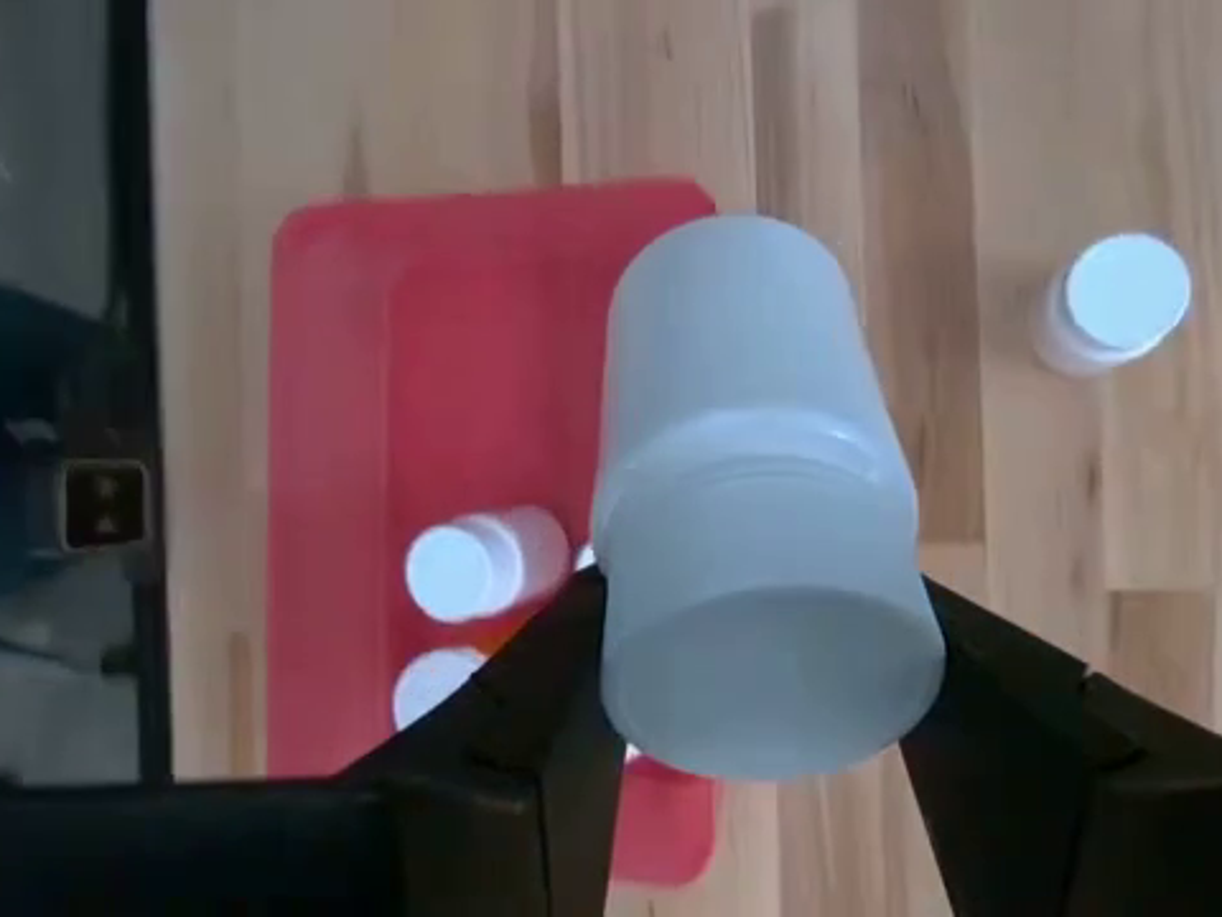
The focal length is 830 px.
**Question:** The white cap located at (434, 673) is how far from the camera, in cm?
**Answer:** Estimated at 31.3 cm.

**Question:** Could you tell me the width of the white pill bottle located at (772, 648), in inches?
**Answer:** Somewhere near 1.5 in.

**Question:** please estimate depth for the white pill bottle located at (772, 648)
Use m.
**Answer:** I'd estimate 0.080 m.

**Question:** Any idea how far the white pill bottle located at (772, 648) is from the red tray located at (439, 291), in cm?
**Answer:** 34.6 cm or so.

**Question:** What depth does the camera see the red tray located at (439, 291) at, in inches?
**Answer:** I'd say 15.3 in.

